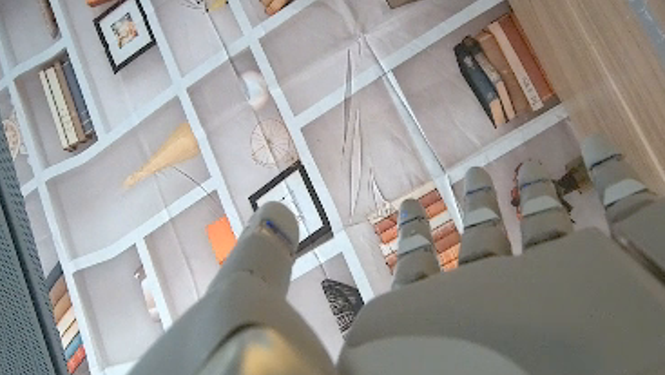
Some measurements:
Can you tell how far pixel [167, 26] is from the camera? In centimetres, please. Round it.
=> about 68 cm
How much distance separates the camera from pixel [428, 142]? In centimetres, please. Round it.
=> about 52 cm
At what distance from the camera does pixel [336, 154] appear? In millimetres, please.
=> about 560 mm
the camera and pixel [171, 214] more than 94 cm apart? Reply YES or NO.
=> NO
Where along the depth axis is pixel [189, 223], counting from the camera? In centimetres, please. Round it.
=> about 64 cm
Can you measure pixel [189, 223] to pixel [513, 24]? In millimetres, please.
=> about 529 mm
